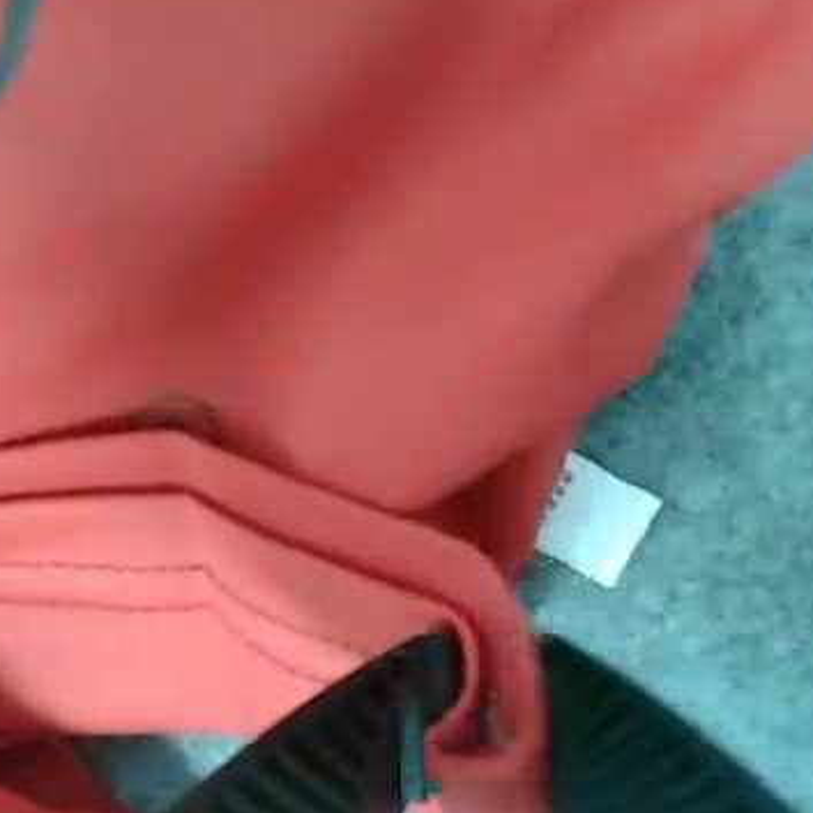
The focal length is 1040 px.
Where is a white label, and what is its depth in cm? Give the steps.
Pixel: (595, 521)
Edge pixels: (567, 566), (616, 477)
Size in the image = sqrt((616 - 567)^2 + (566 - 477)^2) = 102 px
True size ≈ 1.4 cm
Depth = focal length * true size / size in the image = 1040 * 1.4 / 102 = 14.3 cm
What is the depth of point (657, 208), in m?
0.115
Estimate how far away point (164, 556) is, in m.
0.126
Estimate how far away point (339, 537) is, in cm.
12.5
